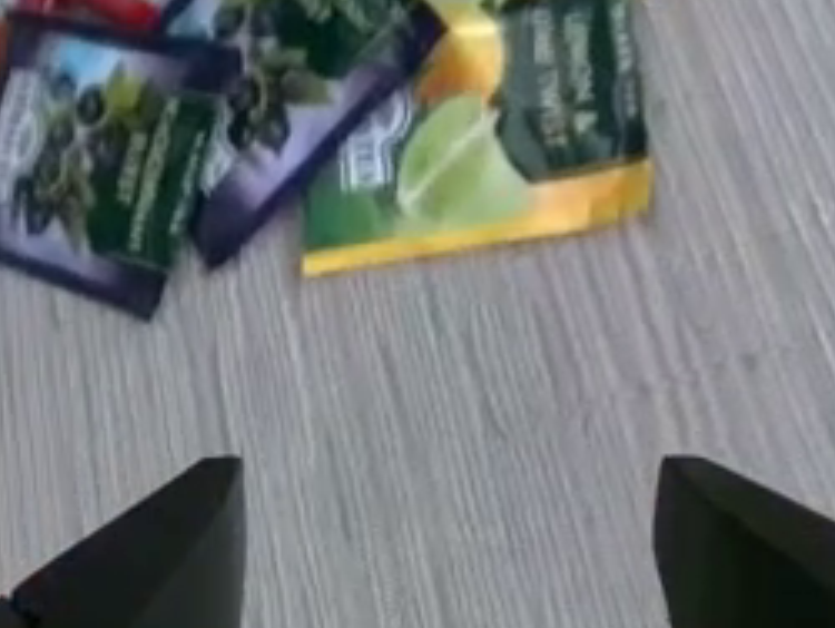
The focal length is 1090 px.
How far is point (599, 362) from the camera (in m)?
0.20
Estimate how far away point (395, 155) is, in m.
0.23
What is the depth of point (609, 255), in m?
0.21
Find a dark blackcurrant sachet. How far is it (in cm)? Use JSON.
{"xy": [98, 128], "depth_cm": 26.0}
